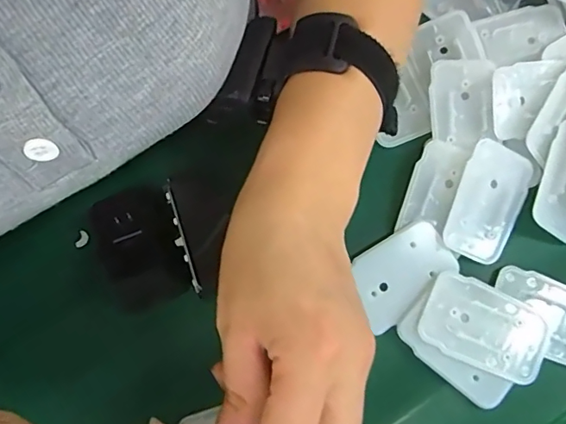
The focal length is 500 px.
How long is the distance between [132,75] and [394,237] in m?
0.175

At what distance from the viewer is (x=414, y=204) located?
11.74 inches

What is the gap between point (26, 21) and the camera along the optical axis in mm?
169

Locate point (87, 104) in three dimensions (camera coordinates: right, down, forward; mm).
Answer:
(-73, -40, 193)

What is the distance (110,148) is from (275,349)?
106mm

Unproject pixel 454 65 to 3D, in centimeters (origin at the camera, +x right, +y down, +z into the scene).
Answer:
(10.9, -9.3, 30.9)

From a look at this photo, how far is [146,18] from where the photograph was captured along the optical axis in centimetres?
18.4

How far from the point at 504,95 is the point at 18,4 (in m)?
0.254

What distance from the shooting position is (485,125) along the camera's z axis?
0.978ft

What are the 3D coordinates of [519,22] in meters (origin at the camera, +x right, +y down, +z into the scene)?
(0.156, -0.125, 0.316)

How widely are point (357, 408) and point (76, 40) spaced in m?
0.168

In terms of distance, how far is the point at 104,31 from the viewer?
180 millimetres

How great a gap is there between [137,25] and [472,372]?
0.776 feet

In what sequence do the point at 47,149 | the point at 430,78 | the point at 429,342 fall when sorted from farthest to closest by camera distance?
the point at 430,78 → the point at 429,342 → the point at 47,149

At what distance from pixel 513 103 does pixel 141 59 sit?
221 millimetres

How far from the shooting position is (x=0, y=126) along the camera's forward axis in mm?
179

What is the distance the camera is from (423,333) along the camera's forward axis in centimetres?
27.4

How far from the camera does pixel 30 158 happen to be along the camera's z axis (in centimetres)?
19.2

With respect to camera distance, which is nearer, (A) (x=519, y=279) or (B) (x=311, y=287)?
(B) (x=311, y=287)

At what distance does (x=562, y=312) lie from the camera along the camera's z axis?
0.280 m

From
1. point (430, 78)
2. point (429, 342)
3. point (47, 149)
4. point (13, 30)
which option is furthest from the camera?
point (430, 78)

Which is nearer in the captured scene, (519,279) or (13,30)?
(13,30)
